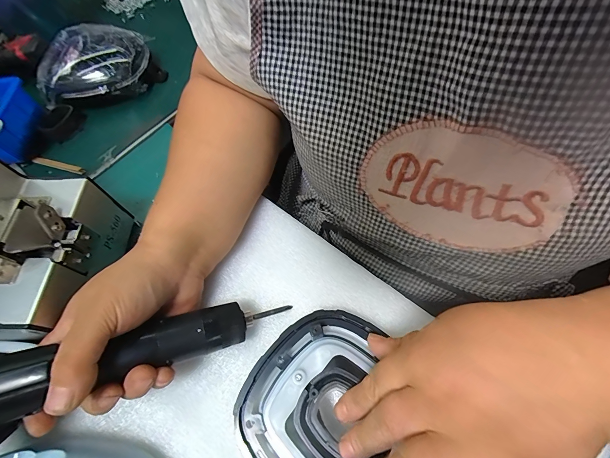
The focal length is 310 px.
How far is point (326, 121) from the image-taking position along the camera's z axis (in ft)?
0.74

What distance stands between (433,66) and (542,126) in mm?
65

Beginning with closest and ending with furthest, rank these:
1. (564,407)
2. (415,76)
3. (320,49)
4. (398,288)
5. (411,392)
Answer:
(564,407) → (411,392) → (415,76) → (320,49) → (398,288)

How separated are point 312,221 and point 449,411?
0.25 m

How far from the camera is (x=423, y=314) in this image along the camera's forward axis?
261 millimetres

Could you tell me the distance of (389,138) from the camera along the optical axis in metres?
0.21

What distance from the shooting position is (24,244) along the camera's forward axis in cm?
22.3

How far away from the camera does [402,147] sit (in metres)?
0.21

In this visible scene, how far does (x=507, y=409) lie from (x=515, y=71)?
0.507 feet

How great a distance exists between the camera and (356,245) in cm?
32.1

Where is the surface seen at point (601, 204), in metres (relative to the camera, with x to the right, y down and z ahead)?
(0.170, -0.014, 0.176)

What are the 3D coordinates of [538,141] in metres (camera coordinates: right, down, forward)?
(0.121, -0.046, 0.159)

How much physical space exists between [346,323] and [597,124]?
194 millimetres

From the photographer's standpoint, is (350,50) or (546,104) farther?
(350,50)

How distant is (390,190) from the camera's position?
226 mm

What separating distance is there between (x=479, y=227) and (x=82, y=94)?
0.48 metres

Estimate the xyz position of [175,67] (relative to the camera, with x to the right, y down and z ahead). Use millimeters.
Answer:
(-189, -235, 448)

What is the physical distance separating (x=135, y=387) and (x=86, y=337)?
47 mm

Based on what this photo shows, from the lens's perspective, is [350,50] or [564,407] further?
[350,50]

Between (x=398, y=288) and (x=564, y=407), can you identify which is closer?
(x=564, y=407)

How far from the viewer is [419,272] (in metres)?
0.29

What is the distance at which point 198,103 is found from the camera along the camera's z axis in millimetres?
305

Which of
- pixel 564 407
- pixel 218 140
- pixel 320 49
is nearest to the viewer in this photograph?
pixel 564 407
